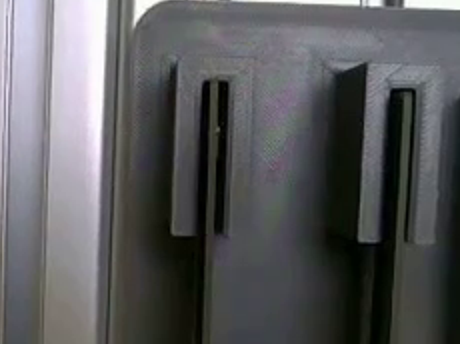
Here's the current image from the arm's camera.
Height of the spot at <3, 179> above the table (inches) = 0
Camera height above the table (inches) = 7
